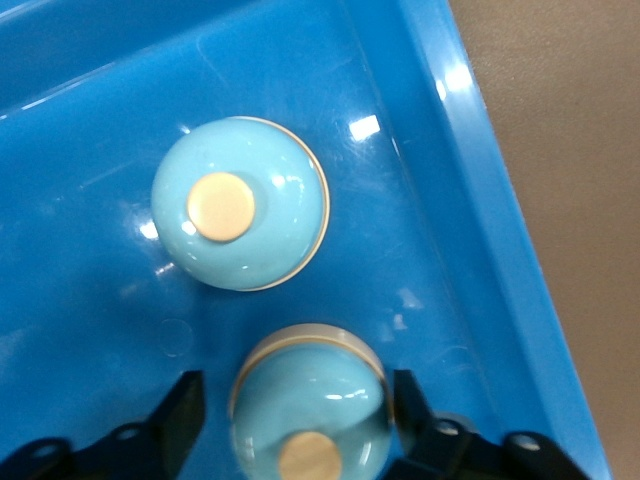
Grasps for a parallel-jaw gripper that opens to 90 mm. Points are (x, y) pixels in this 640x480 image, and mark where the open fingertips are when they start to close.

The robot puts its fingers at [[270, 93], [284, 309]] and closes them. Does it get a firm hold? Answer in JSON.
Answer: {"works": true}

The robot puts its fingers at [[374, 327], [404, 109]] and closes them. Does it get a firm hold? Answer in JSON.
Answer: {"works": false, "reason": "misses"}

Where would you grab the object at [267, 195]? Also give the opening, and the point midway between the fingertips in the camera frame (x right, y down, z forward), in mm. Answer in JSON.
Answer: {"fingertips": [[234, 92], [259, 311]], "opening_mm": 80, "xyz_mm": [-28, -13, 142]}

